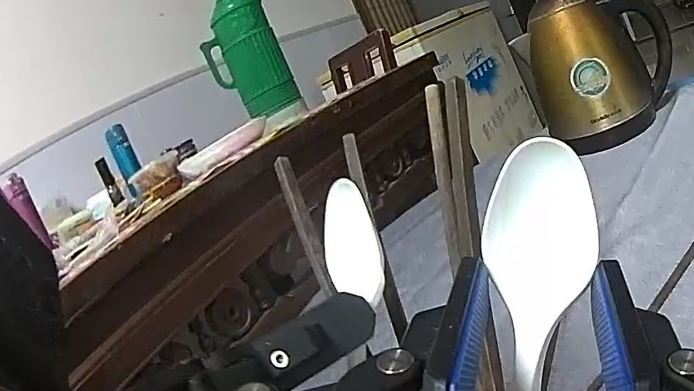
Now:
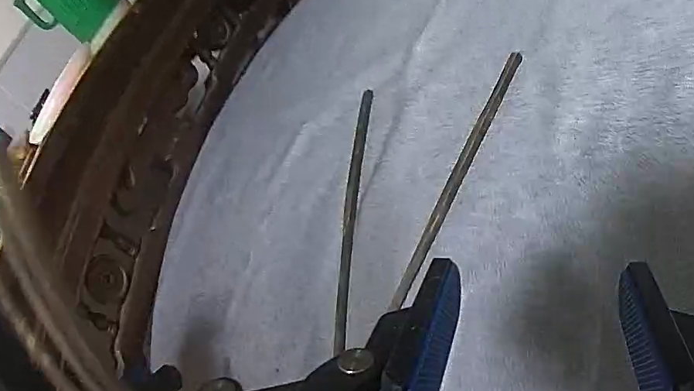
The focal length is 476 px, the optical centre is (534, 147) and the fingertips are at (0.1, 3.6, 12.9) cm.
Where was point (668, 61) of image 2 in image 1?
out of view
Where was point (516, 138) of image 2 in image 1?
out of view
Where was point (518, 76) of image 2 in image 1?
out of view
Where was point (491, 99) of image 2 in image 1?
[690, 248]
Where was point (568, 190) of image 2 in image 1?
out of view
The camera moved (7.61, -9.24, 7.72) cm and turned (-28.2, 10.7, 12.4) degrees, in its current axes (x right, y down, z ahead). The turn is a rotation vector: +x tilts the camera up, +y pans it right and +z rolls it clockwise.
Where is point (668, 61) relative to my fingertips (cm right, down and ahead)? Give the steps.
In image 1: out of view, so can't triangulate
Depth ~ 23.9 cm
Right of the camera ~ 7.0 cm
Down from the camera ~ -4.5 cm
Offset = (right, down, depth) - fingertips = (7.0, -4.5, 23.9) - (0.1, 3.6, 12.9) = (6.9, -8.1, 11.0) cm
Between the fingers? no
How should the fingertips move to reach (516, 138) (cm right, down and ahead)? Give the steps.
In image 1: out of view, so can't triangulate
Depth ~ 25.9 cm
Right of the camera = (x - centre x) * depth / focal length = (516 - 534) * 25.9 / 476 = -1.0 cm
Down from the camera = (y - centre y) * depth / focal length = (138 - 147) * 25.9 / 476 = -0.5 cm
Offset = (right, down, depth) - fingertips = (-1.0, -0.5, 25.9) - (0.1, 3.6, 12.9) = (-1.1, -4.1, 13.0) cm
Between the fingers? no
